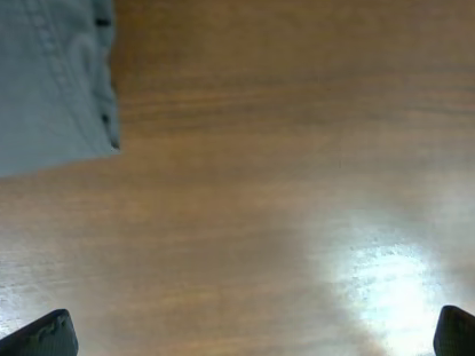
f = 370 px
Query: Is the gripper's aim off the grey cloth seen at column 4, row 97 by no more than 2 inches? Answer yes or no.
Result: No
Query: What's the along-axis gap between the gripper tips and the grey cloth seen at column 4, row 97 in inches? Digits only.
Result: 5.2
